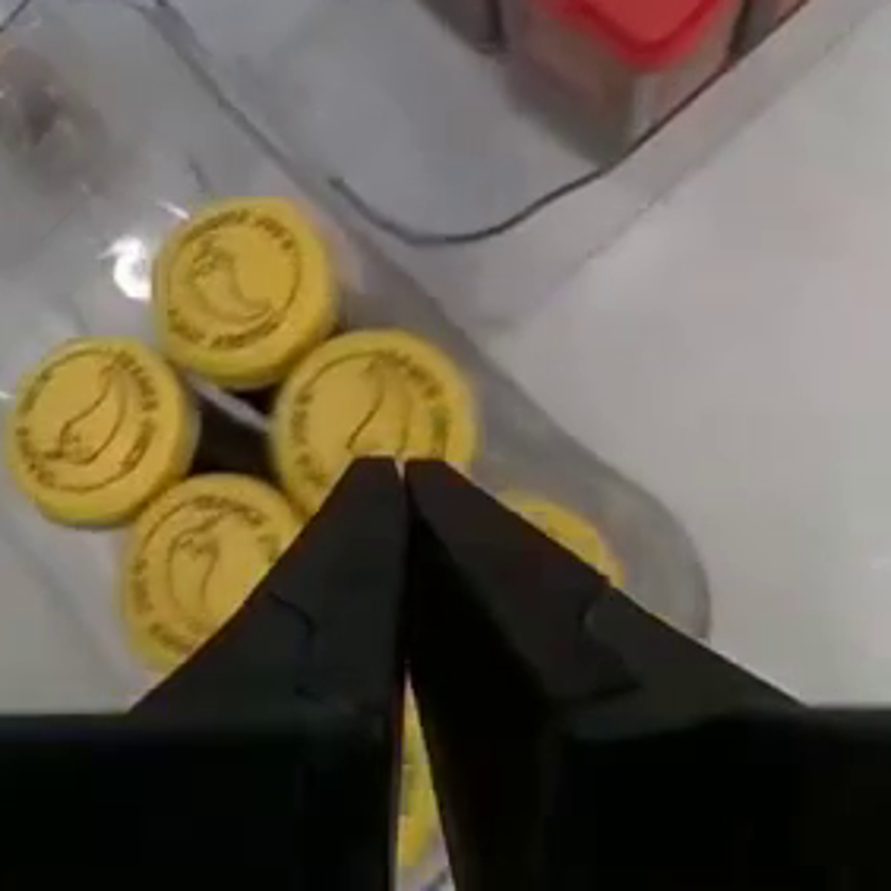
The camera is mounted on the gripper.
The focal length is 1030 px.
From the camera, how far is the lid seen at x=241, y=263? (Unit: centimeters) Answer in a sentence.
The lid seen at x=241, y=263 sits about 26.7 centimetres away.

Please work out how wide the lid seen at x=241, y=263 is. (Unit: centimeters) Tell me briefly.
4.9 centimetres wide.

